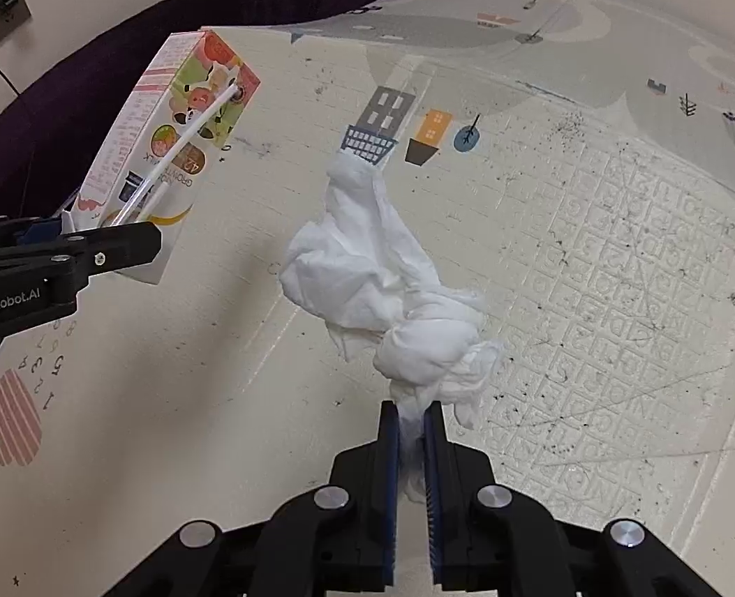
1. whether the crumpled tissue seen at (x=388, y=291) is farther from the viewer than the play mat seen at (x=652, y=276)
nope
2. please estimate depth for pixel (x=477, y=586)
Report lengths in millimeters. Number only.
64
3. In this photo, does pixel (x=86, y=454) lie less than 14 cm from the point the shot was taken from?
nope
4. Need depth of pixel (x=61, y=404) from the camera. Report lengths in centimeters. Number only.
34.4
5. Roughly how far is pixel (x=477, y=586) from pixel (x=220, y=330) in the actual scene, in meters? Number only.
0.331
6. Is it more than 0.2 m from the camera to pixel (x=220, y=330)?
yep
